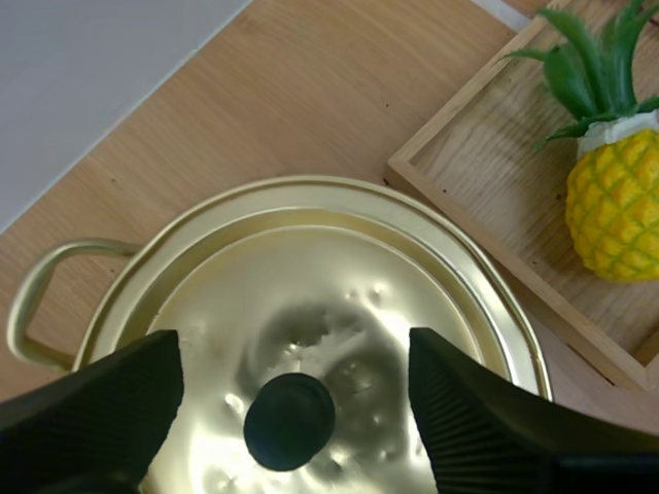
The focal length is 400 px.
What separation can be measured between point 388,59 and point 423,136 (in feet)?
0.217

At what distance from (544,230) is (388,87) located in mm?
117

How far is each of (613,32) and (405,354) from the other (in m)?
0.163

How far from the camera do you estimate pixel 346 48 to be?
23.9 cm

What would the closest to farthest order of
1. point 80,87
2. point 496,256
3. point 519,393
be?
point 519,393 < point 496,256 < point 80,87

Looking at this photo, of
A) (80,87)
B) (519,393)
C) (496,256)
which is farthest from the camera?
(80,87)

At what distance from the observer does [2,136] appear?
24.2cm

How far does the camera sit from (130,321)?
144 mm

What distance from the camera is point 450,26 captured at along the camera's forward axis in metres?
0.237

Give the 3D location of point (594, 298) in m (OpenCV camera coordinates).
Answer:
(0.128, 0.027, 0.196)

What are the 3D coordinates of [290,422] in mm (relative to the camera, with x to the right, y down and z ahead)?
(-13, 49, 110)

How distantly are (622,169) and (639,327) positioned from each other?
86 mm

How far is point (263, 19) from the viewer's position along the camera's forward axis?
24.7 centimetres

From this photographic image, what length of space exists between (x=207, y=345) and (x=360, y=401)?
0.190 feet

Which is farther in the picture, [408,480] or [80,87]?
[80,87]

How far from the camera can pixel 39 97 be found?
0.809ft

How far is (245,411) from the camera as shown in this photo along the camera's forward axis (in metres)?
0.135

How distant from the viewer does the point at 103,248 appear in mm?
228

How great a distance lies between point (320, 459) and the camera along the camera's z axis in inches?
5.11

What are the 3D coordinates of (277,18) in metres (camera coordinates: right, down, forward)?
(-0.037, -0.141, 0.247)

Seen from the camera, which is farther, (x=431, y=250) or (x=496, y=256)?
(x=496, y=256)

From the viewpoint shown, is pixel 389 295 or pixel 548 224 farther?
pixel 548 224

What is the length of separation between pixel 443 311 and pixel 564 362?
4.12 inches
